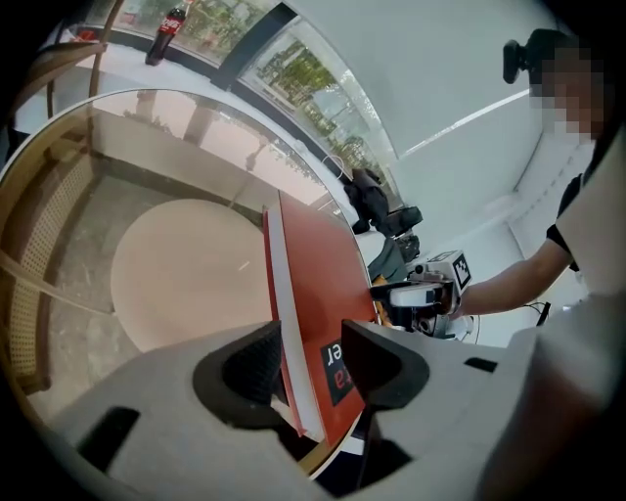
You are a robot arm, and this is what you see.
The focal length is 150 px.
(1) Using depth, how far is the spot at <320, 130> from the spot at <364, 217> (mm)? Answer in a sentence.
Solution: The segment joining the spot at <320, 130> and the spot at <364, 217> has a length of 544 millimetres.
(2) I'd like to know which is nearer the camera: the spot at <320, 130> or the spot at <384, 262>. Answer in a sentence.
Solution: For the spot at <320, 130> versus the spot at <384, 262>, closer to the camera is the spot at <320, 130>.
(3) How far into the scene is the spot at <422, 171>, counting from the camera (mm)? Answer in a sentence.
Solution: The distance between the camera and the spot at <422, 171> comes out to 778 millimetres.
(4) What's the depth of the spot at <364, 217> in this frame (mm)? Answer in a sentence.
Solution: The distance between the lens and the spot at <364, 217> is 859 millimetres.
